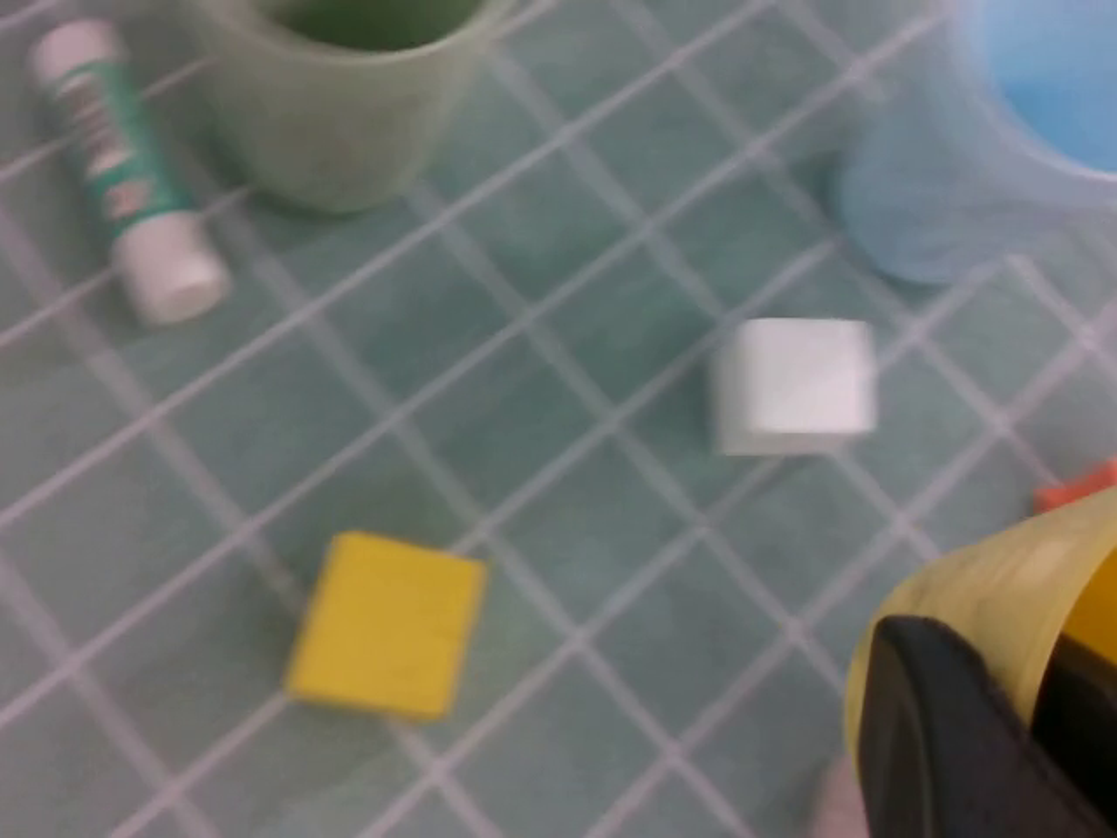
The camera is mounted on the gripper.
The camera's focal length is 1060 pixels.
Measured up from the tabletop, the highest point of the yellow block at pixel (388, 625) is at 3.6 cm.
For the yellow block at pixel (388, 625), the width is 3.6 cm.
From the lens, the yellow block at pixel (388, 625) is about 24.0 cm away.
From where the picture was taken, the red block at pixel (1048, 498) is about 33.2 cm away.
